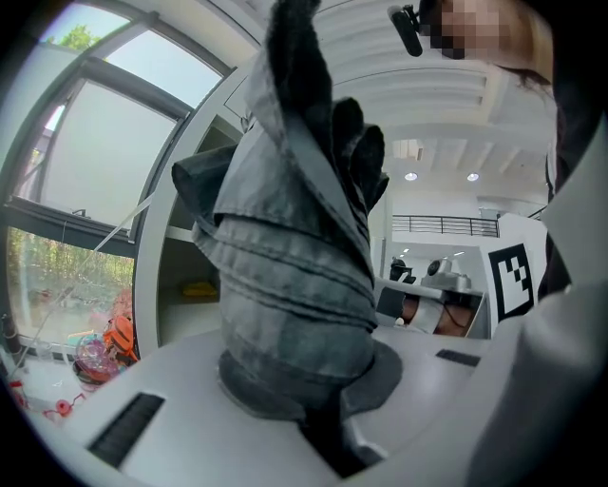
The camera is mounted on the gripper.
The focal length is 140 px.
<question>Is pixel (184, 157) farther from the camera than pixel (389, 194), or is it the other way around? Reply in plain English.</question>
<answer>Of the pair pixel (184, 157) and pixel (389, 194), the one farther out is pixel (389, 194).</answer>
<question>Which object has the greater depth, pixel (192, 327) or pixel (185, 311)? Reply in plain English.</question>
<answer>Between pixel (185, 311) and pixel (192, 327), the one that lies farther from the camera is pixel (185, 311).</answer>
<question>Okay, pixel (186, 152) versus pixel (389, 130): which one's closer to the camera? Reply in plain English.</question>
<answer>Of pixel (389, 130) and pixel (186, 152), the one nearer the lens is pixel (186, 152).</answer>
<question>Say the depth of pixel (380, 216). Reply in plain English.</question>
<answer>Pixel (380, 216) is at a depth of 27.3 cm.</answer>
